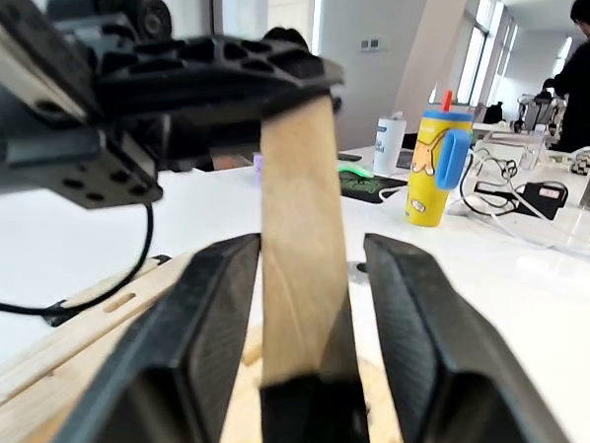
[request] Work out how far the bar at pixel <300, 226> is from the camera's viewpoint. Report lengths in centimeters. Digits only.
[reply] 10.3
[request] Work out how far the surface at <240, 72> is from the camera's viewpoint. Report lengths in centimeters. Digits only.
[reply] 10.6
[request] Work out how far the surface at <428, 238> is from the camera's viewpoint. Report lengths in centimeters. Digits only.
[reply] 51.6
